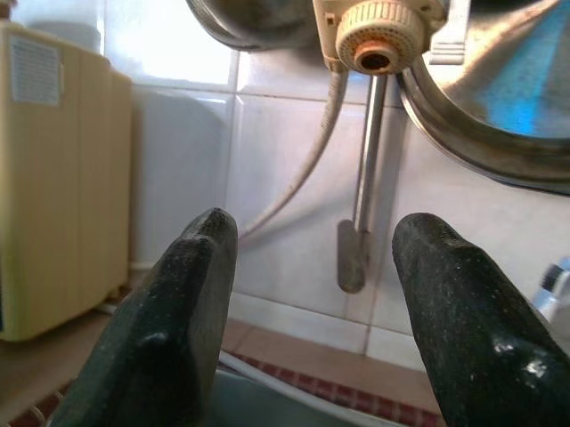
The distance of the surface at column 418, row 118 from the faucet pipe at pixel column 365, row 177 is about 8 cm.
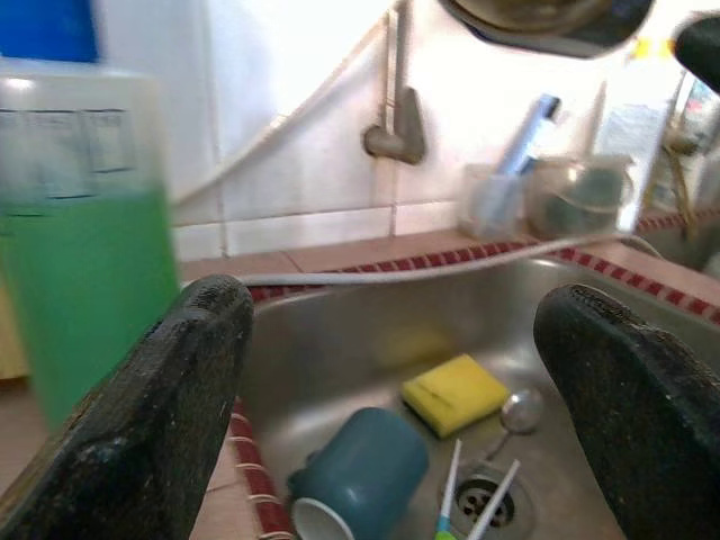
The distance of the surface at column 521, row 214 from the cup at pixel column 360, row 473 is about 35 cm.
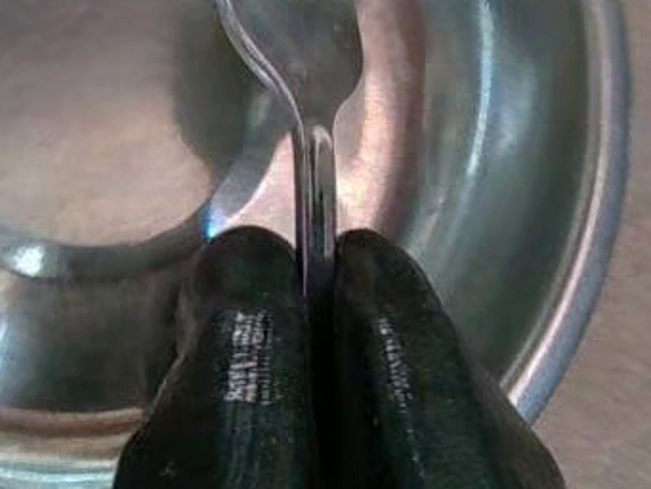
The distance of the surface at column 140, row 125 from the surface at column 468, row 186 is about 6 cm.
